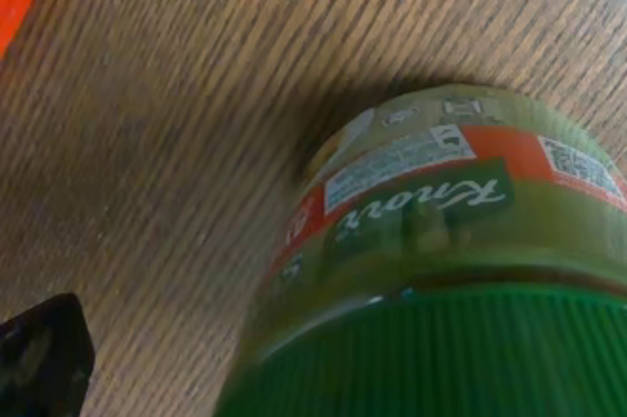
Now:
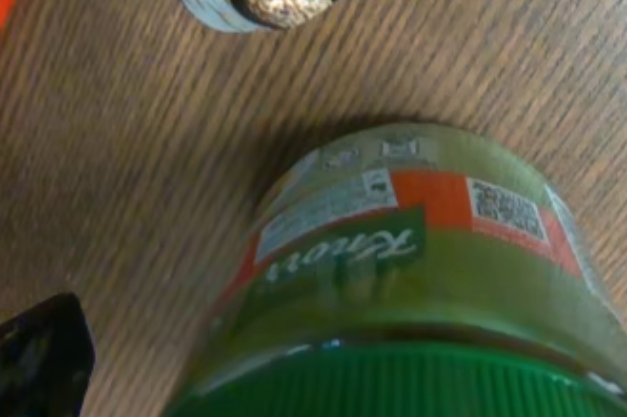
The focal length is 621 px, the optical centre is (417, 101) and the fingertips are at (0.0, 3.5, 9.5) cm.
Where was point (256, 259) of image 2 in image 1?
[326, 210]
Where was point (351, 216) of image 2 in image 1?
[430, 166]
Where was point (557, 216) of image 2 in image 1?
[621, 179]
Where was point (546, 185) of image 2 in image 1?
[602, 151]
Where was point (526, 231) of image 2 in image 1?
[604, 188]
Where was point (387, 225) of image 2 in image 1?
[470, 175]
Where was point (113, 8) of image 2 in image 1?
out of view
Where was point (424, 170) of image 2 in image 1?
[493, 126]
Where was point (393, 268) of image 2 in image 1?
[485, 213]
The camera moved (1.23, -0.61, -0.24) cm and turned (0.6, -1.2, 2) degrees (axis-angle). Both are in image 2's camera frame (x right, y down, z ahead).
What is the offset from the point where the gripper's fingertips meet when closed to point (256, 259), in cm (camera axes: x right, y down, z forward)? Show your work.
Match in image 1: (326, 210)
Lens distortion: small
Without the rotation = (326, 210) rotated by (-0.6, 1.2, -2) degrees = (343, 219)
Parallax in x = 343 - 256 = 87 px
Pixels from centre = 343 - 417 = -74 px
Depth = (focal length * move right - pixels from centre * move ahead) / parallax = (621 * 1.23 - (-74) * (-0.24)) / 87 = (763.83 - 17.76) / 87 = 746.07 / 87 = 8.6 cm
Right of the camera = (x - centre x) * depth / focal length = (256 - 417) * 8.6 / 621 = -2.2 cm
Down from the camera = (y - centre y) * depth / focal length = (259 - 101) * 8.6 / 621 = 2.2 cm
From the fingertips = (right, down, depth) - fingertips = (-2.2, 2.2, 8.6) - (0.0, 3.5, 9.5) = (-2.2, -1.3, -0.9) cm
Between the fingers? maybe
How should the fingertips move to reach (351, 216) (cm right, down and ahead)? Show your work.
Match in image 1: (430, 166)
Lens distortion: small
Without the rotation = (430, 166) rotated by (-0.6, 1.2, -2) degrees = (445, 172)
Parallax in x = 445 - 351 = 94 px
Pixels from centre = 445 - 417 = 28 px
Depth = (focal length * move right - pixels from centre * move ahead) / parallax = (621 * 1.23 - 28 * (-0.24)) / 94 = (763.83 - (-6.72)) / 94 = 770.55 / 94 = 8.2 cm
Right of the camera = (x - centre x) * depth / focal length = (351 - 417) * 8.2 / 621 = -0.9 cm
Down from the camera = (y - centre y) * depth / focal length = (216 - 101) * 8.2 / 621 = 1.5 cm
From the fingertips = (right, down, depth) - fingertips = (-0.9, 1.5, 8.2) - (0.0, 3.5, 9.5) = (-0.9, -2.0, -1.3) cm
Between the fingers? no
